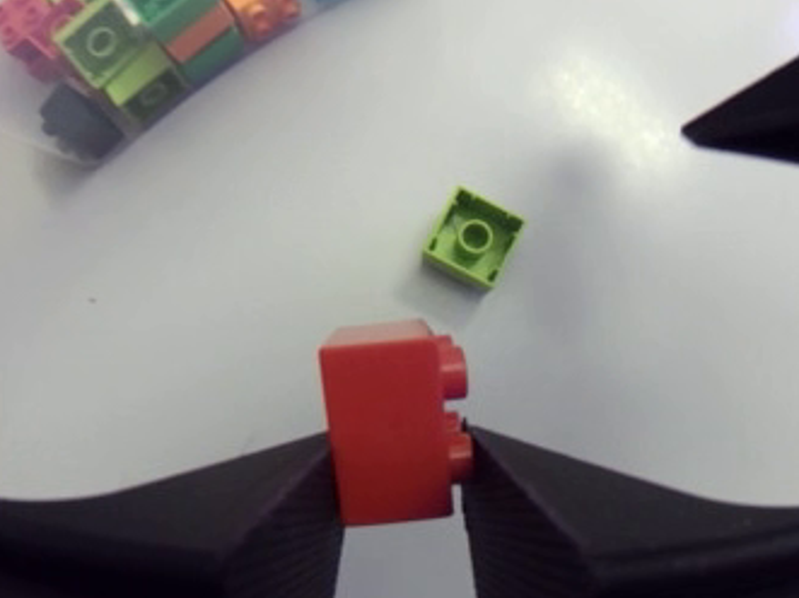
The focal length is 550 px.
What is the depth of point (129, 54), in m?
0.19
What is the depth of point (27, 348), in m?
0.23
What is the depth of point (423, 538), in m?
0.22
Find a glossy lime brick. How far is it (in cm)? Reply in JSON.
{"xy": [479, 227], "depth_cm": 21.9}
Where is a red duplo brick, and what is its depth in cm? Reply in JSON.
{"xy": [392, 367], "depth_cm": 9.3}
